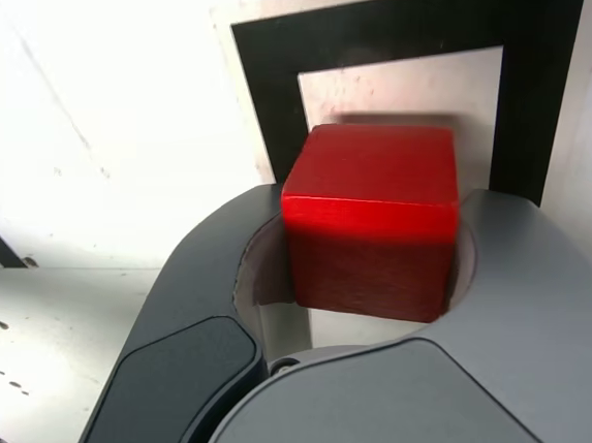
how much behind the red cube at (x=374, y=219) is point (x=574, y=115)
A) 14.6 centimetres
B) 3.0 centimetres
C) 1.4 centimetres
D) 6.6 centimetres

B) 3.0 centimetres

